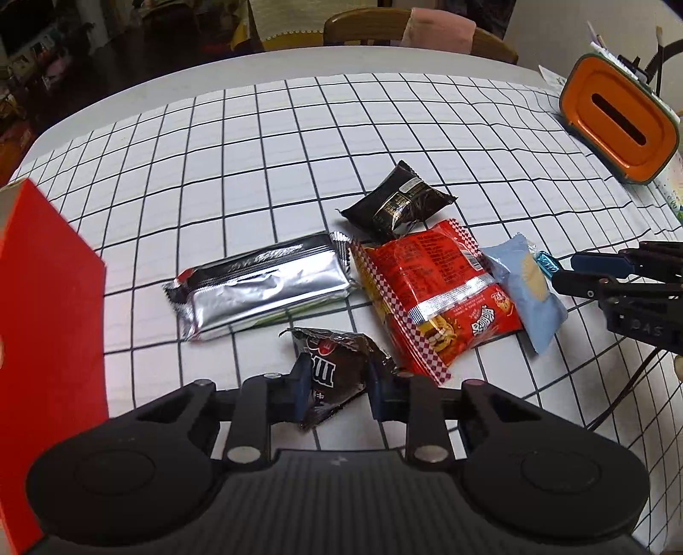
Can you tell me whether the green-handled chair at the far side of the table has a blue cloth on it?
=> No, it's a brown wooden chair with a pink cloth.
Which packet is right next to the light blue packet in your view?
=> The red snack packet.
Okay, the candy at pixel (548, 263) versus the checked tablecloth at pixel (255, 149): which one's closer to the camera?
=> The candy
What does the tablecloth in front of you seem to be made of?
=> It seems to be made of fabric.
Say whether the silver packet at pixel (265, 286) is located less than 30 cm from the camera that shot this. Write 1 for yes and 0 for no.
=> 1
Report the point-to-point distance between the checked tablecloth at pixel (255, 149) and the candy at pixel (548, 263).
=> 28.2 cm
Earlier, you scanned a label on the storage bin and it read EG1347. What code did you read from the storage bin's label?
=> EG1347
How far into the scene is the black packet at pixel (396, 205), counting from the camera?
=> 21.8 cm
